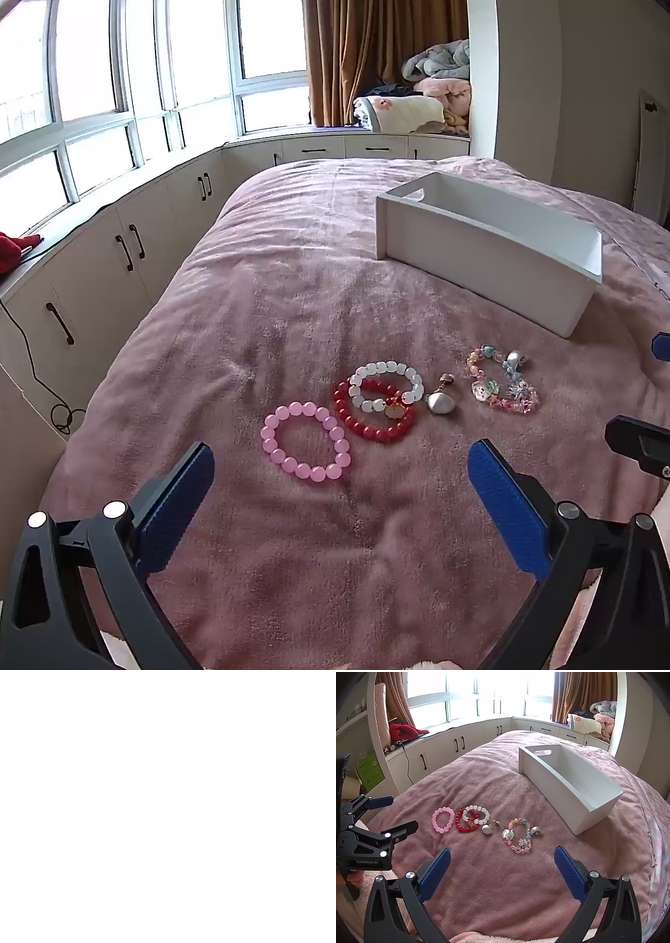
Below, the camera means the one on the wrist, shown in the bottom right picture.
Input: Check the photo: how much farther is the point at (565, 756) than the point at (525, 824)? Use a full sentence.
Output: The point at (565, 756) is farther from the camera than the point at (525, 824) by 10.7cm.
Input: Which is nearer to us in this shot, the point at (463, 809) or the point at (453, 770)? Use a full sentence.
Output: In the depth comparison of the point at (463, 809) and the point at (453, 770), the closer one is the point at (463, 809).
Input: What's the depth of the empty white box at (555, 789) in this frame? Use a full sentence.
Output: The distance from the camera to the empty white box at (555, 789) is 27.9cm.
Input: Estimate the camera's range to the point at (476, 805). Use a full sentence.
Output: The picture puts the point at (476, 805) at a depth of 32.6cm.
Input: the depth at the point at (468, 820)? Use a full sentence.
Output: In camera coordinates, the point at (468, 820) has a depth of 28.4cm.
